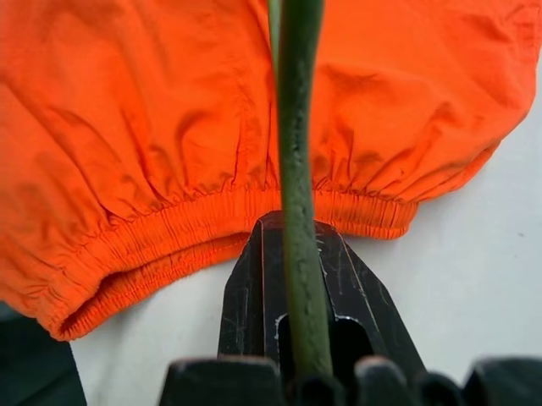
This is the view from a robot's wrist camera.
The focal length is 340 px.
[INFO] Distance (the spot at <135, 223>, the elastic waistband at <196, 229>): 0.023 m
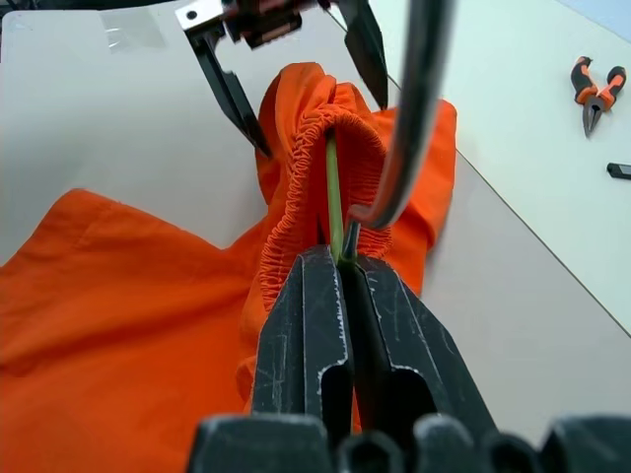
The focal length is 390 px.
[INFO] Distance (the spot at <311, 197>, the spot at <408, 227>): 0.158 m
